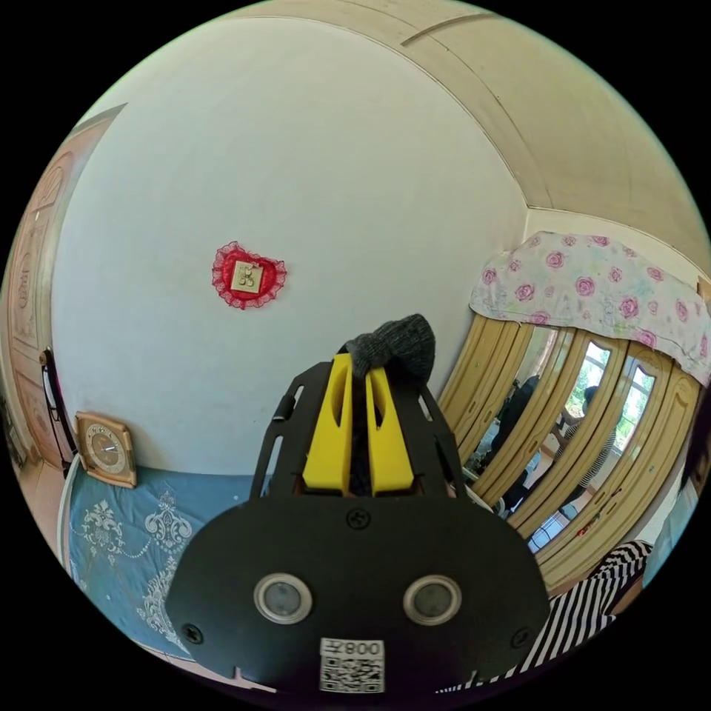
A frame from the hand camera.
Operator: Quick one: the point at (x=221, y=241) nearer the lens than the point at (x=413, y=176)?
Robot: yes
Operator: Quick one: the point at (x=324, y=275) nearer the lens than the point at (x=480, y=404)?
Robot: yes
Operator: Quick one: the point at (x=536, y=275) nearer the lens than the point at (x=454, y=378)?
Robot: yes
Operator: Find the depth of the point at (x=277, y=349). Measure in centimetres. Reply in plain English.
Robot: Looks like 82.0 centimeters.
Operator: Could you tell me how far apart the point at (x=536, y=275) and the point at (x=277, y=349) really are, in centimetres? Reply in plain English.
Robot: 147.0 centimeters or so.
